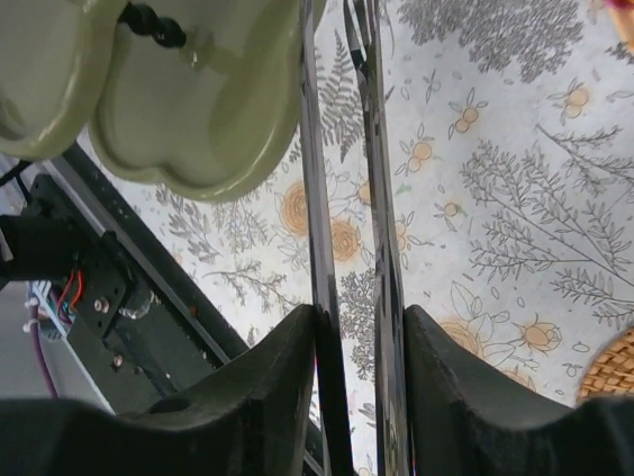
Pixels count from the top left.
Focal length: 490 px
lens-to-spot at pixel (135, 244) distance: 47.4 cm
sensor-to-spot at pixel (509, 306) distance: 27.1 cm
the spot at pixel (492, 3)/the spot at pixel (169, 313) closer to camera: The spot at pixel (492, 3)
